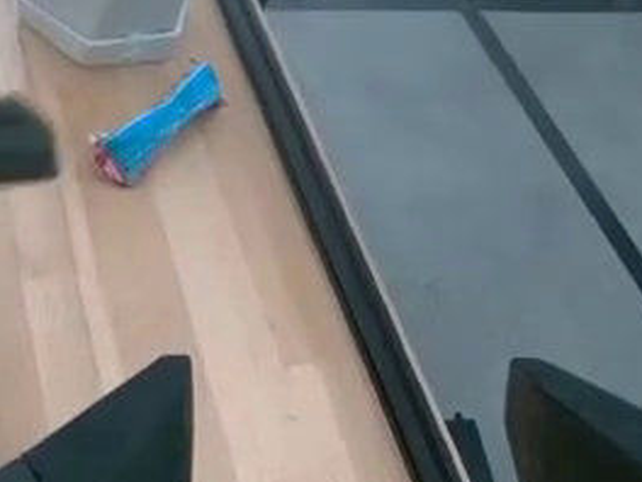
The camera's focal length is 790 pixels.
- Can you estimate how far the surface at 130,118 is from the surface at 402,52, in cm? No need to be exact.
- about 163 cm
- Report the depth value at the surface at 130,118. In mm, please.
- about 562 mm
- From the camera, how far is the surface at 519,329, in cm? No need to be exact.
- about 166 cm
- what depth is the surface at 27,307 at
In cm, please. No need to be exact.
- about 45 cm
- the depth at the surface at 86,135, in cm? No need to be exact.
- about 54 cm
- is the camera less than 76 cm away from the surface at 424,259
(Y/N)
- N
